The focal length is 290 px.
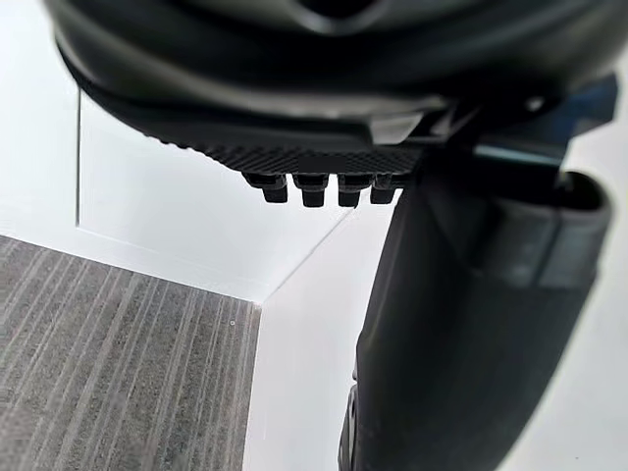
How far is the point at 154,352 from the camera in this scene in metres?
0.57

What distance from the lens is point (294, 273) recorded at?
63.7cm

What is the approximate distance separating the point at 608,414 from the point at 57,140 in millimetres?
644

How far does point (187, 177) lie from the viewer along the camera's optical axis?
0.46 metres

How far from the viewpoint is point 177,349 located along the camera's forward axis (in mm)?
597

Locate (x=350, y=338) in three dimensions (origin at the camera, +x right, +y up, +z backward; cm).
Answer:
(3.0, -12.1, -39.7)

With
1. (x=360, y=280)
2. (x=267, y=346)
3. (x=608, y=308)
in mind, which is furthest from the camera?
(x=267, y=346)

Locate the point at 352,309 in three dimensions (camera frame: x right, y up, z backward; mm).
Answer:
(35, -86, -414)

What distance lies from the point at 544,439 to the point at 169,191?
541 mm

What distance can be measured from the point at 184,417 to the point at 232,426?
91mm

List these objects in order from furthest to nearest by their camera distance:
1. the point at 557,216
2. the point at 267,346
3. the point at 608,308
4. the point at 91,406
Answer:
the point at 267,346 > the point at 91,406 > the point at 608,308 > the point at 557,216

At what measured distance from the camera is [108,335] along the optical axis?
1.800ft

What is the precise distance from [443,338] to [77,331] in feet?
2.24

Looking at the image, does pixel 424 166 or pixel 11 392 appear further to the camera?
pixel 11 392

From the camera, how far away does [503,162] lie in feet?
0.15

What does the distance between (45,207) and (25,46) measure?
0.911 ft

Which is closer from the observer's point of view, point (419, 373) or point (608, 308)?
point (419, 373)

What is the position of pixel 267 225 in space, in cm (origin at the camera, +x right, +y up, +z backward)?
(-11.2, 4.3, -54.3)

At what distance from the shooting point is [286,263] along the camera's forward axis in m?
0.63

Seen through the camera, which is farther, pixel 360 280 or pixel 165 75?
pixel 360 280

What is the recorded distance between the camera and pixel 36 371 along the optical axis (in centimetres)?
46.8

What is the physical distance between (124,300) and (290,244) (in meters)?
0.35

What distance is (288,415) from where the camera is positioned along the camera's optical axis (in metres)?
0.47
